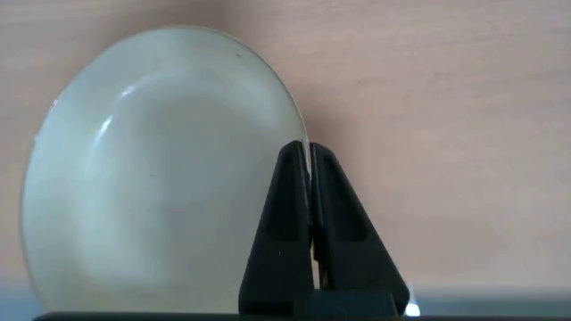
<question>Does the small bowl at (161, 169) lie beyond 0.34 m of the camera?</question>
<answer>no</answer>
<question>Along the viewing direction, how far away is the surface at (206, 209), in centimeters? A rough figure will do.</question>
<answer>17 cm</answer>
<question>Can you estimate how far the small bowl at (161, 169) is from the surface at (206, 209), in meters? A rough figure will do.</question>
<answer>0.04 m</answer>
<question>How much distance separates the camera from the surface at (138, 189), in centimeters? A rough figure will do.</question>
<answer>17 cm</answer>
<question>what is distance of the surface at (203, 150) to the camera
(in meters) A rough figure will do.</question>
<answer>0.17 m</answer>
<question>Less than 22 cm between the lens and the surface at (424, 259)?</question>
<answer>yes</answer>
